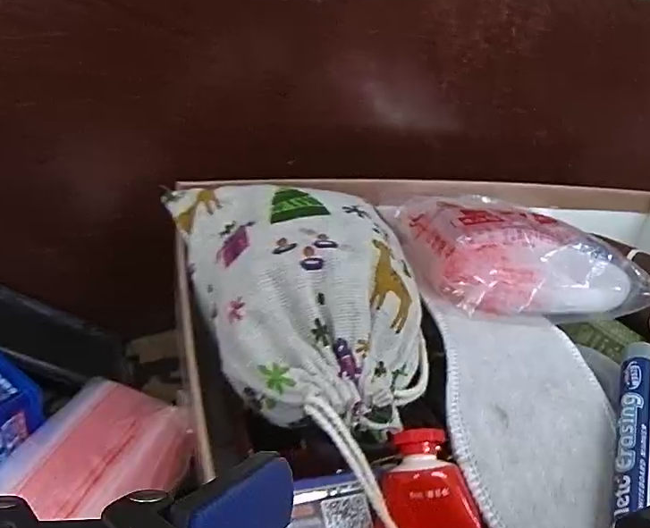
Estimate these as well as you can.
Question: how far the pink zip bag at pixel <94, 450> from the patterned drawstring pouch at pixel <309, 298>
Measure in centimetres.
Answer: about 13.0 cm

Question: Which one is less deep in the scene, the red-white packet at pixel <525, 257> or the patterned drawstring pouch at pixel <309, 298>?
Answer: the patterned drawstring pouch

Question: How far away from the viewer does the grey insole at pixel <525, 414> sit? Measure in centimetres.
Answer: about 23.5 cm

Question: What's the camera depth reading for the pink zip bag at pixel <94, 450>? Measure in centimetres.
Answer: about 27.5 cm

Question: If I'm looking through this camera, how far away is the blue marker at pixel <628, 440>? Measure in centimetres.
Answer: about 22.8 cm

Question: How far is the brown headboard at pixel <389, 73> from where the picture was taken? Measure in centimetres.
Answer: about 36.7 cm

